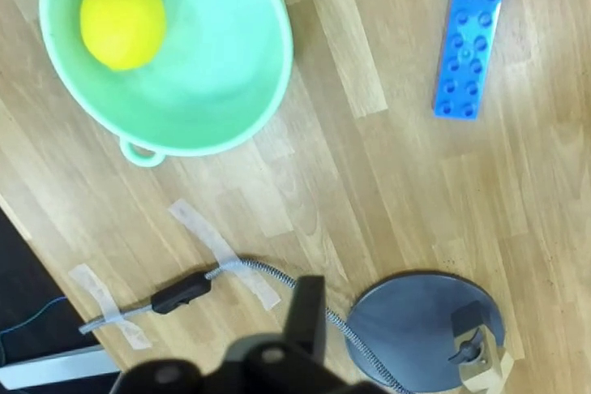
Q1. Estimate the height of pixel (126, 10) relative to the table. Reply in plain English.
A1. Pixel (126, 10) is 0.038 metres above the table.

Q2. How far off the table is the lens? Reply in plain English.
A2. The camera is 0.421 metres above the table.

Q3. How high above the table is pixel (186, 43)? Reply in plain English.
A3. Pixel (186, 43) is 0.000 metres above the table.

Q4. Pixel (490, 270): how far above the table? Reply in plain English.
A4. Pixel (490, 270) is 0.000 metres above the table.

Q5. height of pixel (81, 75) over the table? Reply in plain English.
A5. Pixel (81, 75) is 0.041 metres above the table.

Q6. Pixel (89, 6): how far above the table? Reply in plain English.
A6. Relative to the table, the height of pixel (89, 6) is 0.038 metres.

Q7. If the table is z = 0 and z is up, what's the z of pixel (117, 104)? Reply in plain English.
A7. Pixel (117, 104) is 0.034 metres above the table.

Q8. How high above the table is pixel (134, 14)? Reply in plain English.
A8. Relative to the table, the height of pixel (134, 14) is 0.036 metres.

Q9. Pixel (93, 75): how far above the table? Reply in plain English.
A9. Measured up from the table, pixel (93, 75) is at 0.032 metres.

